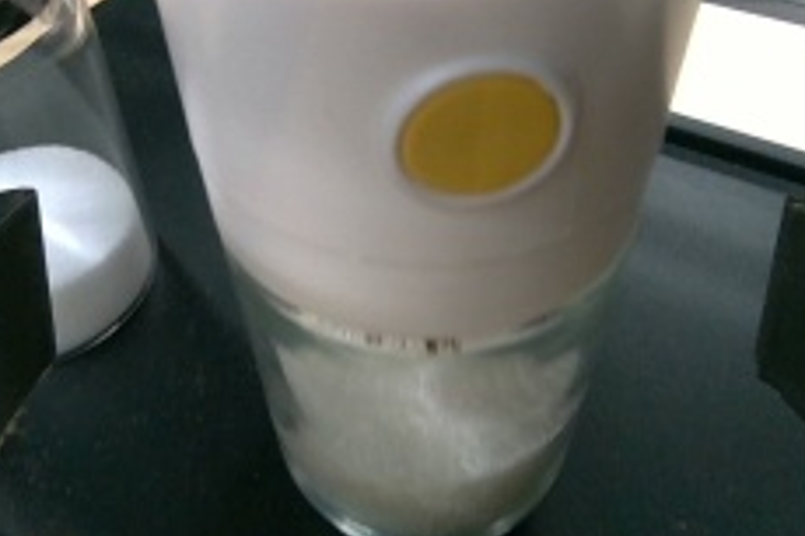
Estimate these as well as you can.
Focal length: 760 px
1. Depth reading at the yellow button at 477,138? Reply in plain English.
Somewhere near 6.6cm.
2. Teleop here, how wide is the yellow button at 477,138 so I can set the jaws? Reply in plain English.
The yellow button at 477,138: about 1.4cm.
